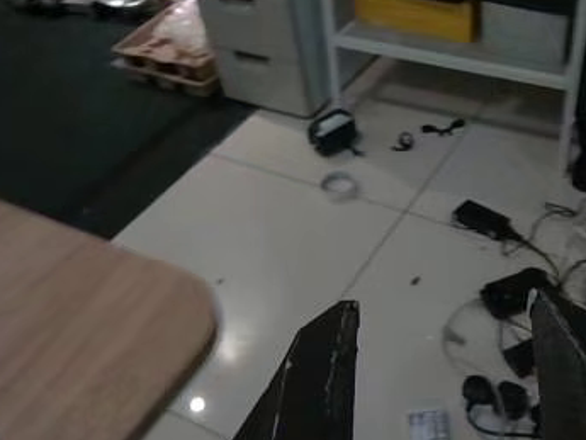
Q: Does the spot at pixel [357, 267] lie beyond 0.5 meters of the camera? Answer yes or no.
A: yes
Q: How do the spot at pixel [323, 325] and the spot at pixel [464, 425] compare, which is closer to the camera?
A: The spot at pixel [323, 325] is closest.
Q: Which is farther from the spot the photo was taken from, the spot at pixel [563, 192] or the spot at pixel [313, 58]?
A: the spot at pixel [313, 58]
